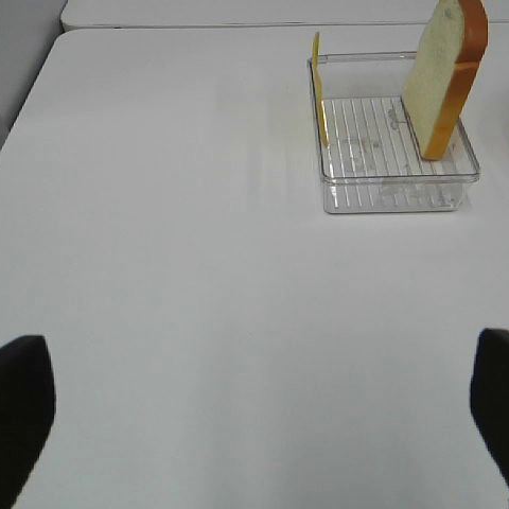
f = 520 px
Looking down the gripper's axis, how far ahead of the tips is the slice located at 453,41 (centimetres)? 37.2 cm or so.
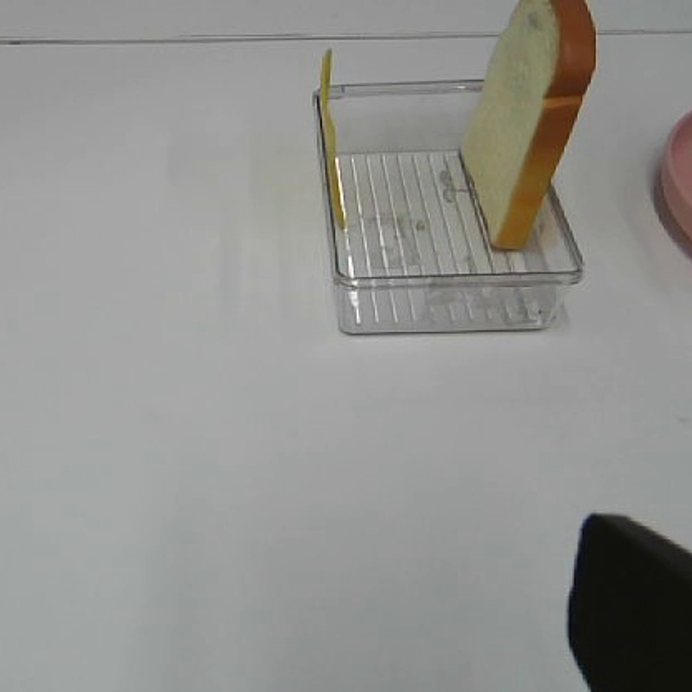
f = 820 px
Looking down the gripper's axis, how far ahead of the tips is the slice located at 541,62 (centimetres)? 37.2 cm or so.
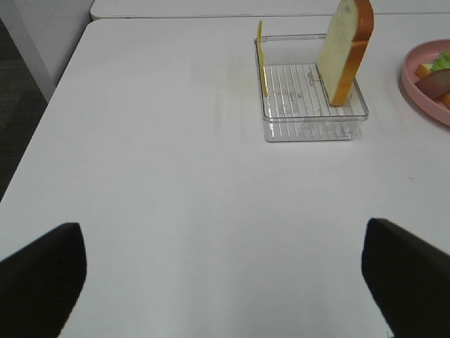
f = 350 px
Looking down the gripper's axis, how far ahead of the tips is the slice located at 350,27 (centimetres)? 37.3 cm or so.
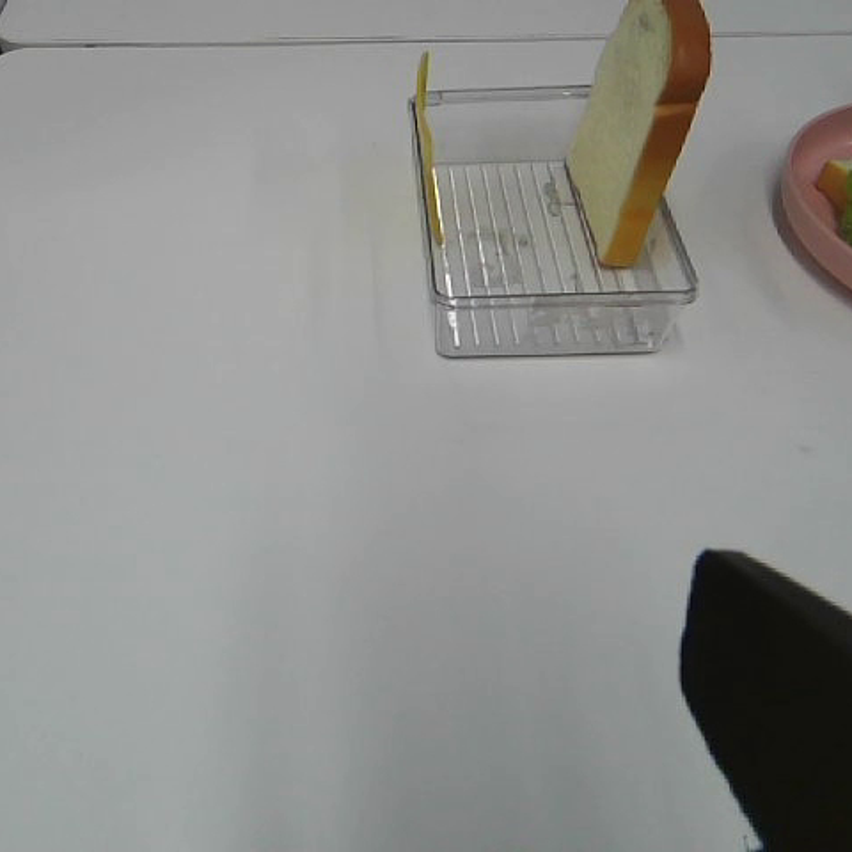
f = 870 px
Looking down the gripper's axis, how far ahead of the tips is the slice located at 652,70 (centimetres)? 37.3 cm or so.
